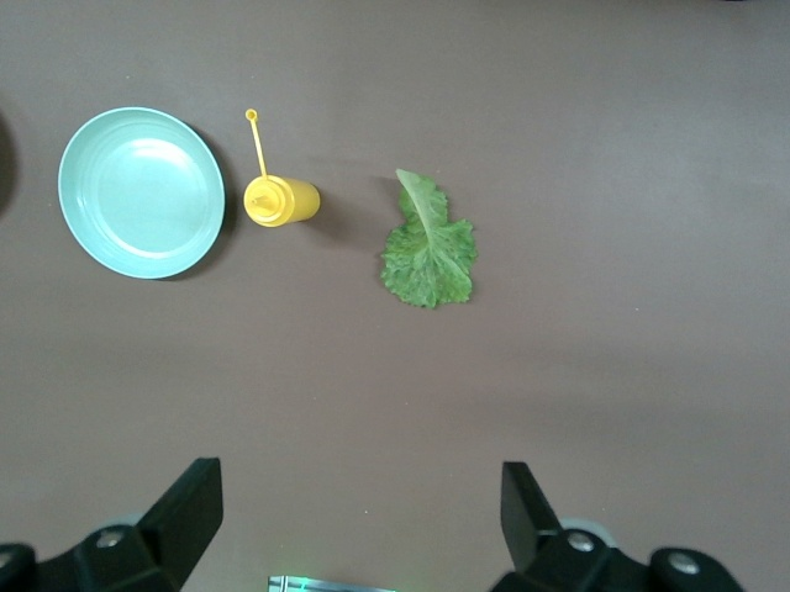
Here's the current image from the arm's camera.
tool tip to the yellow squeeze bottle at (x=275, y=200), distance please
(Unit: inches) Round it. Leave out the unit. 13
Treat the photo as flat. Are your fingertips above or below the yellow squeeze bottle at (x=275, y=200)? Below
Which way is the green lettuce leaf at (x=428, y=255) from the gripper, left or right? right
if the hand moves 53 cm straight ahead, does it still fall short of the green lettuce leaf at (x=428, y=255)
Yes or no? No
